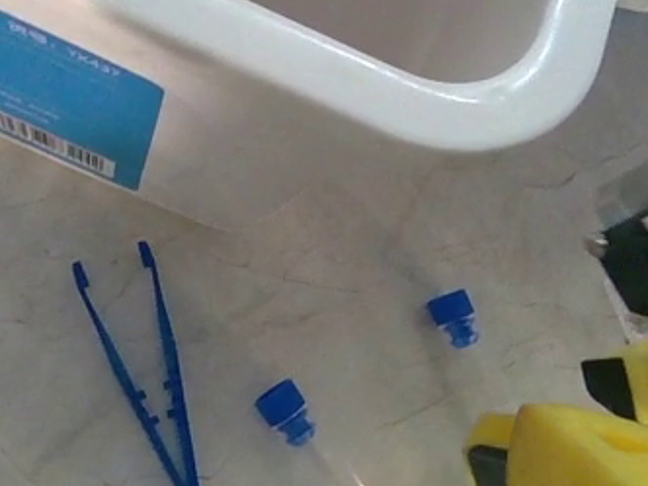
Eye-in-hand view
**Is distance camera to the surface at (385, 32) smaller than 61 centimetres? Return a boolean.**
True

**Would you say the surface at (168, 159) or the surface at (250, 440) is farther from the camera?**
Depth comparison of the surface at (168, 159) and the surface at (250, 440): the farther is the surface at (250, 440).

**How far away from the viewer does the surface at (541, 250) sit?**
The z-distance from the camera to the surface at (541, 250) is 33.3 centimetres.

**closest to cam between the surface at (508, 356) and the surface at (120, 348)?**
Looking at the surface at (508, 356) and the surface at (120, 348), what sits nearer the lens is the surface at (120, 348).

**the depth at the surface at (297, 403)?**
The surface at (297, 403) lies at roughly 27.6 centimetres from the camera.

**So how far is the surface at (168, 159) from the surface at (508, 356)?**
Taking depth into account, the surface at (168, 159) and the surface at (508, 356) are 16.4 centimetres apart.

